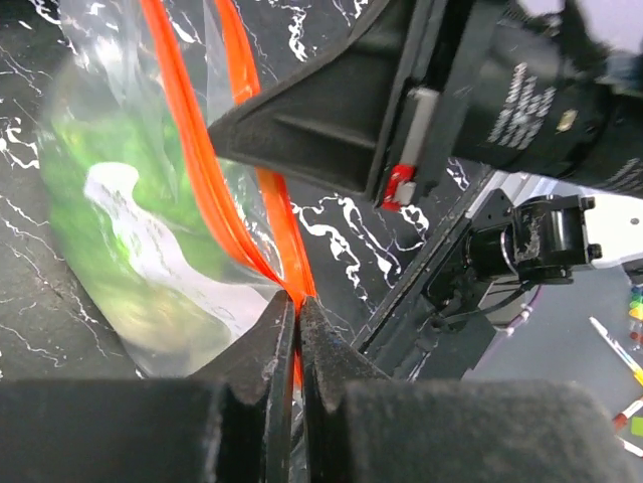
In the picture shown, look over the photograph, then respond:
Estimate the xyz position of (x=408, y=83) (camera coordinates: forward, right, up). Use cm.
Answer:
(16.5, 3.3, 6.0)

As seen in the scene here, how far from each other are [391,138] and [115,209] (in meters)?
0.253

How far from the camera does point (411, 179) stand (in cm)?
17.7

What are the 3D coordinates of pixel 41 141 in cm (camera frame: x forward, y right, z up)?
(34.1, -22.8, 8.1)

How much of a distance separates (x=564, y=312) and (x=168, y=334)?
53.4cm

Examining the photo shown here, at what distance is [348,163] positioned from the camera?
190 millimetres

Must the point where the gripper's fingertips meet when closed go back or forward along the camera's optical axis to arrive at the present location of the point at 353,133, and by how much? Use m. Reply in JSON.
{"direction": "forward", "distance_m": 0.034}

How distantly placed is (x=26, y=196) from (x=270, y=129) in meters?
0.253

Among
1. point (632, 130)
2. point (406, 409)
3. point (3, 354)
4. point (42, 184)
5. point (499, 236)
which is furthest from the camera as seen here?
point (499, 236)

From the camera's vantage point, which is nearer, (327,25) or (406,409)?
(406,409)

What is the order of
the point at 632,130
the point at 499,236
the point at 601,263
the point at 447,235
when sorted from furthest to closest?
the point at 447,235 > the point at 499,236 > the point at 601,263 > the point at 632,130

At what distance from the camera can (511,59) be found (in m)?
0.163

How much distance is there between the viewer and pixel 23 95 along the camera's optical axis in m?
0.342

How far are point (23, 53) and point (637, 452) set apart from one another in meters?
0.885

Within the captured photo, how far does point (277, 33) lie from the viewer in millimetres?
472

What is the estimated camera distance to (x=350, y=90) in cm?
17.8

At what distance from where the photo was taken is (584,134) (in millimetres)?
173

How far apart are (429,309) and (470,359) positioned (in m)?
0.081

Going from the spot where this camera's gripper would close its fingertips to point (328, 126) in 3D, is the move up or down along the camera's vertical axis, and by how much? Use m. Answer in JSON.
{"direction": "up", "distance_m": 0.069}

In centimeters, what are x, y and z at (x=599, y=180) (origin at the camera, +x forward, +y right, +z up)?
(18.8, 11.7, 2.6)

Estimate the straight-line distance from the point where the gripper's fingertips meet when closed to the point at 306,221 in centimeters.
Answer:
30.0

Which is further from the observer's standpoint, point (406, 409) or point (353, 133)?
point (353, 133)

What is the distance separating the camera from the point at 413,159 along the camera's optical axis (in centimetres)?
17.4

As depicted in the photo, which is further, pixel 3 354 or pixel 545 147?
pixel 3 354

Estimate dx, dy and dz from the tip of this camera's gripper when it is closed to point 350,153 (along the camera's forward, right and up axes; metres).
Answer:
(0.040, 0.021, 0.058)

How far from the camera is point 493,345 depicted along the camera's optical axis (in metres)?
0.540
